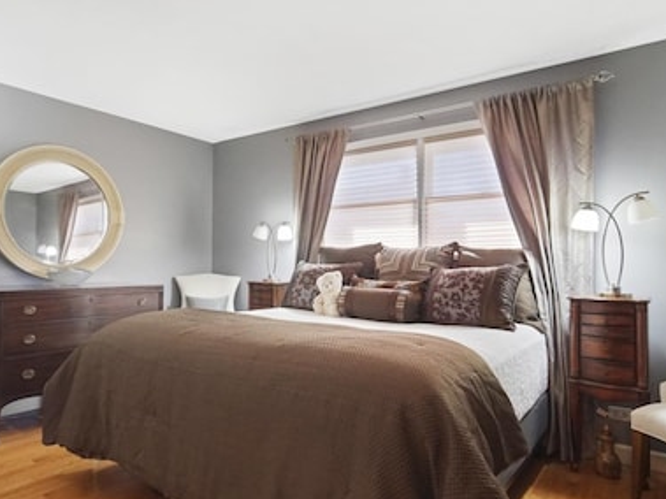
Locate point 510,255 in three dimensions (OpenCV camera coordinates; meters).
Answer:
(1.12, 0.04, 2.88)

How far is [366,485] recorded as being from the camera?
118 cm

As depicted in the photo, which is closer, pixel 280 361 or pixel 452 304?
pixel 280 361

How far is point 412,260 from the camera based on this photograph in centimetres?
304

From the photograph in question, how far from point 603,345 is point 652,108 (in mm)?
1422

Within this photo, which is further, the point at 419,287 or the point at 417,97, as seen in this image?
the point at 417,97

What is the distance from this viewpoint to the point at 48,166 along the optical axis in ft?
10.8

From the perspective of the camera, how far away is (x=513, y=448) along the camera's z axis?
1.61 m

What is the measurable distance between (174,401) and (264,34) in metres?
2.07

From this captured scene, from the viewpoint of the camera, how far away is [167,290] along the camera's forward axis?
4.27 metres

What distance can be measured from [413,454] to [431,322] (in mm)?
1484

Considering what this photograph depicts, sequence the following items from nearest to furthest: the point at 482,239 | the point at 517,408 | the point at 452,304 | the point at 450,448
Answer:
the point at 450,448 < the point at 517,408 < the point at 452,304 < the point at 482,239

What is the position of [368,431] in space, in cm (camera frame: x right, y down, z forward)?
(9, 52, 123)

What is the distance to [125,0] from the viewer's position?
216cm

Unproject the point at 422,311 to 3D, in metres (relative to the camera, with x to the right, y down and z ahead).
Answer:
(0.53, 0.38, 2.69)

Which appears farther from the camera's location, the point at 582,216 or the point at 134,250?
the point at 134,250

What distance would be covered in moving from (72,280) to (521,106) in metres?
3.68

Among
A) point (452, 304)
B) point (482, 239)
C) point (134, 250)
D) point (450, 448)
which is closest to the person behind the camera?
point (450, 448)

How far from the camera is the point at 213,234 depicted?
475 centimetres

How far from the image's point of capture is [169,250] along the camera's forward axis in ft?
14.0

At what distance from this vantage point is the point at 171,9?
88.5 inches

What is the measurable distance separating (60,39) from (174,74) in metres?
0.73

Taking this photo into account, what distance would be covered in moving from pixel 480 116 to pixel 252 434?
2646 mm
